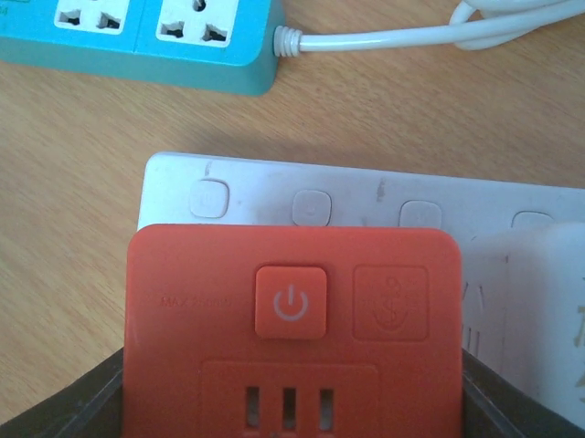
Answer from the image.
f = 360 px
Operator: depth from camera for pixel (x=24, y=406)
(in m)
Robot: Depth: 0.180 metres.
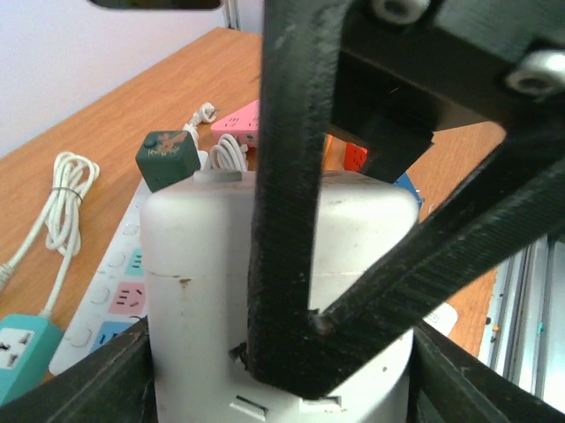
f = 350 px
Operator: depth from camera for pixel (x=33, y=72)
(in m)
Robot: Depth: 0.542 metres.
